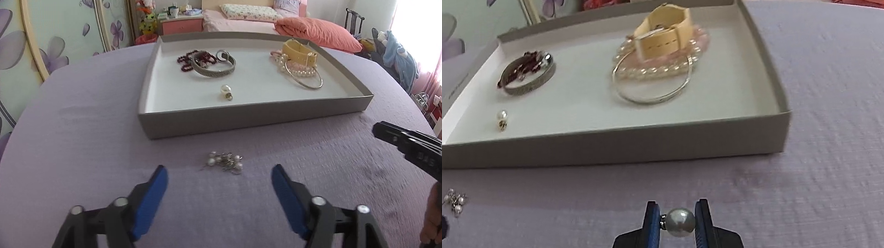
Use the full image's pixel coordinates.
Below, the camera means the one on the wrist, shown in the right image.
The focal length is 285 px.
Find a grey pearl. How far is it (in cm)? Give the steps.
Location: (681, 221)
Edges: (678, 208), (678, 237)
Size in pixels = 237 - 208 = 29 px
Real size ≈ 1.3 cm
Depth = focal length · real size / size in pixels = 285 · 1.3 / 29 = 12.8 cm
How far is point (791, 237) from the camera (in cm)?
13.8
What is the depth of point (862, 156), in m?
0.163
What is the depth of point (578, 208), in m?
0.167
